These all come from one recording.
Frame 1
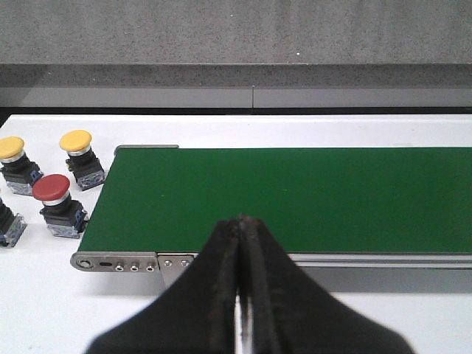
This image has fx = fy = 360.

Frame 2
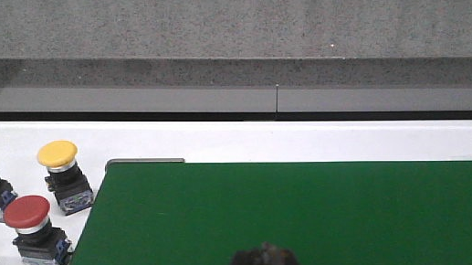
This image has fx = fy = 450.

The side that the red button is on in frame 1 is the left.
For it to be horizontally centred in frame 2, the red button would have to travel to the right.
